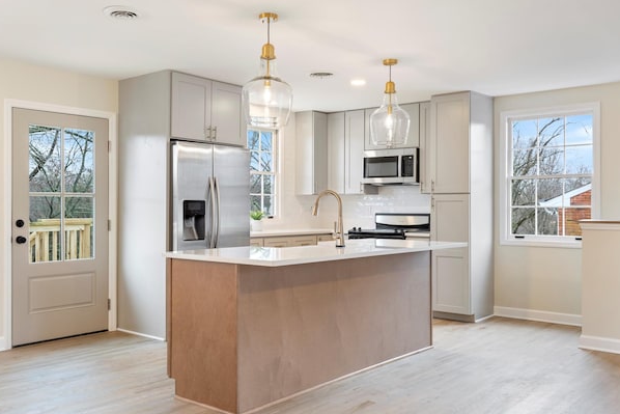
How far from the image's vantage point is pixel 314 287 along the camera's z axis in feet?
11.9

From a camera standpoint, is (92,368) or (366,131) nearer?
(92,368)

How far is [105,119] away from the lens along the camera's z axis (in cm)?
529

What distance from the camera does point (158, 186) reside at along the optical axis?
16.3 ft

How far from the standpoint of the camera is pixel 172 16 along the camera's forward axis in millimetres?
3571

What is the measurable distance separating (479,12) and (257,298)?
2159mm

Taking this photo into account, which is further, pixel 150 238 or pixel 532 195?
pixel 532 195

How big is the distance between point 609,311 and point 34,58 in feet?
16.5

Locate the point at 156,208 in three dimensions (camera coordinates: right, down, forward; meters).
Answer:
(-1.33, 0.01, 4.98)

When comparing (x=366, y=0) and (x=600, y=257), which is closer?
(x=366, y=0)

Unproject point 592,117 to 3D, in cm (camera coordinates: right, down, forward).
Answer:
(272, -86, 562)

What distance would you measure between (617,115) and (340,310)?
11.5ft

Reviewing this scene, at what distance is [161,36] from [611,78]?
3.99 metres

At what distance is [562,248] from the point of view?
5776 mm

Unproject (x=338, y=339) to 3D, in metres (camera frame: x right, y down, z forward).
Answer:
(0.19, 0.87, 3.80)

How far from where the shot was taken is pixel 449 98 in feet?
19.5

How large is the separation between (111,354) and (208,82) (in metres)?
2.48

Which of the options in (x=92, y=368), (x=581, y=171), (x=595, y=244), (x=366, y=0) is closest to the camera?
(x=366, y=0)

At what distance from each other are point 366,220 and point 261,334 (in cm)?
405

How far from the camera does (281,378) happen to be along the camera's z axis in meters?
3.38

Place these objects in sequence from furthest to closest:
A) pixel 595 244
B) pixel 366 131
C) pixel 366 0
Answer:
pixel 366 131 > pixel 595 244 > pixel 366 0

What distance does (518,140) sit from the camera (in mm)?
6146

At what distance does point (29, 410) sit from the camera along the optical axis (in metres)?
3.21
